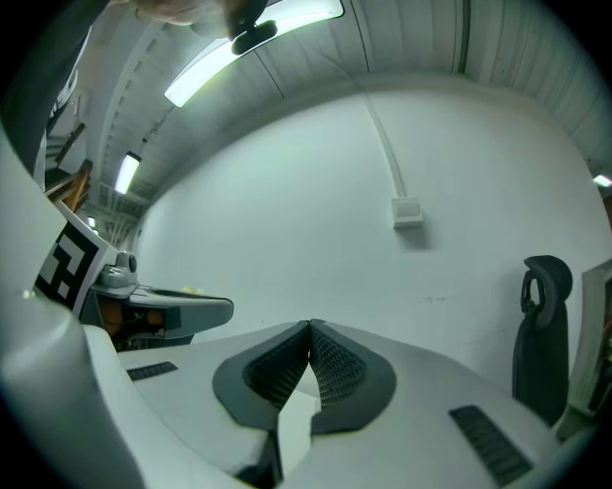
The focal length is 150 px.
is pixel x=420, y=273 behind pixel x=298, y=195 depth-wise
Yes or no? no
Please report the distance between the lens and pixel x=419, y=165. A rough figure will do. In camera coordinates, pixel x=419, y=165 has a depth of 446 mm.
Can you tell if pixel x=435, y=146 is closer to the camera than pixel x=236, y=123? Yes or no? yes
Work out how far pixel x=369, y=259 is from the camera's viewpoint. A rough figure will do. Pixel x=369, y=259 appears at a camera distance of 449 mm.
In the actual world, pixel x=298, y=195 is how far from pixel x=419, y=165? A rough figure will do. Between pixel x=298, y=195 and pixel x=419, y=165, the distance is 510 mm.
